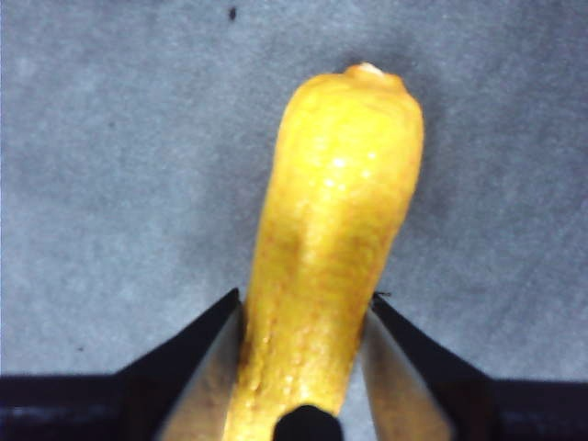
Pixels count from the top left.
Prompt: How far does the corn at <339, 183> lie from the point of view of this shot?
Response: 9.7 cm

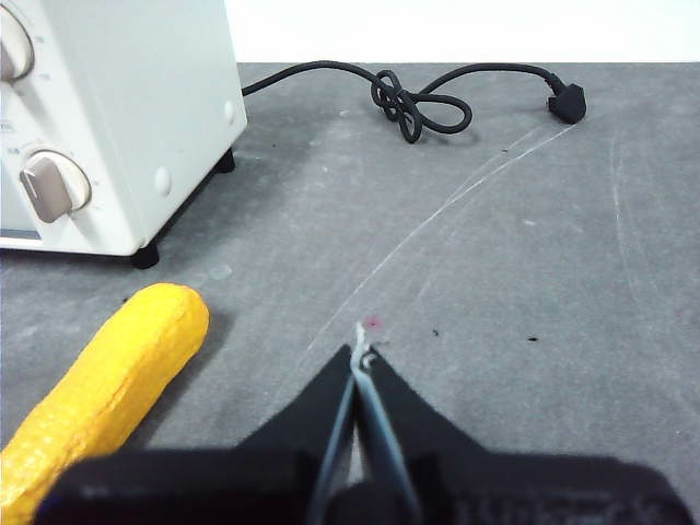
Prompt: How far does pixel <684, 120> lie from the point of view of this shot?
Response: 50.1 cm

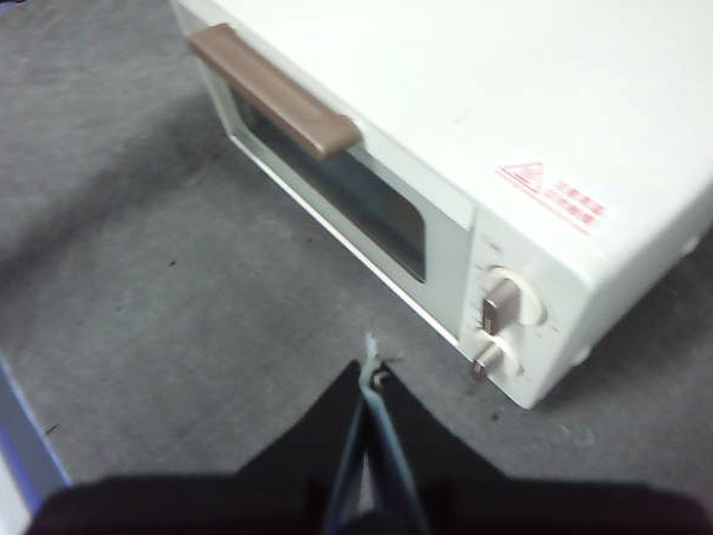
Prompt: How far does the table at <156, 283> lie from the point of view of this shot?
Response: 47.9 cm

